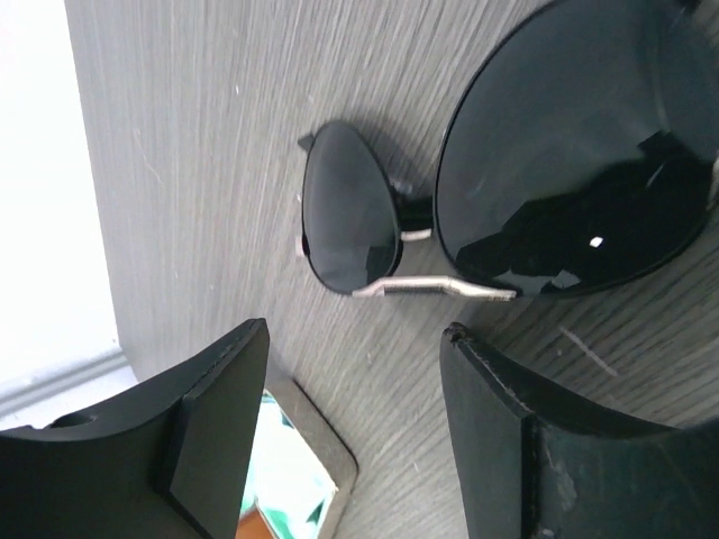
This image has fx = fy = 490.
1. Verify: the spot at pixel <358, 78> has smaller depth from the camera than the sunglasses at <519, 191>.
No
2. Depth to the spot at pixel <442, 235>, please. I need it in millimeters.
114
3. I'd like the distance from the camera to the spot at pixel <590, 328>. I need it in millimeters.
114
4. Need depth of the spot at pixel <645, 46> from the camera. I need it in millimeters.
73
5. In this image, which is closer: the spot at pixel <693, 110> or the spot at pixel <394, 373>?
spot at pixel <693, 110>
6. From this vantage point, how far off is the spot at pixel <215, 490>? I need it in millimeters.
97
